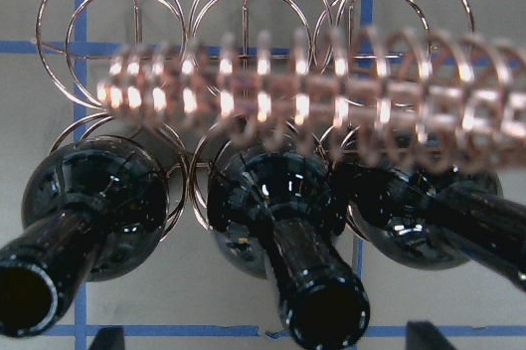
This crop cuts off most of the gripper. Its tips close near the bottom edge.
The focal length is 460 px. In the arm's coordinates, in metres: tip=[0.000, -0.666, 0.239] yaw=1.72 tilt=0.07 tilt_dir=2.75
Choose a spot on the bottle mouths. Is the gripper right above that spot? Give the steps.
Bottle mouths: at (325, 308)
Where the gripper would land: (246, 274)
Offset right in the image ≈ 0.018 m
Offset up in the image ≈ 0.014 m (measured in the arm's xy plane; from this camera angle, the point appears below the landing spot)
Image right, in the arm's axes = (cos(yaw), sin(yaw)) = (cos(1.72), sin(1.72)) = (-0.149, 0.989)
Image up, in the arm's axes = (-sin(yaw), cos(yaw)) = (-0.989, -0.149)
Move = offset right × image right + offset up × image up = 0.018 × (-0.149, 0.989) + 0.014 × (-0.989, -0.149) = (-0.017, 0.016) m
Target = tip + move = (0.000, -0.666) + (-0.017, 0.016) = (-0.017, -0.650) m
Distance to move = √((-0.017)² + 0.016²) = 0.023 m
Lined up (within 0.02 m)? 0.023 ≥ 0.02, so no
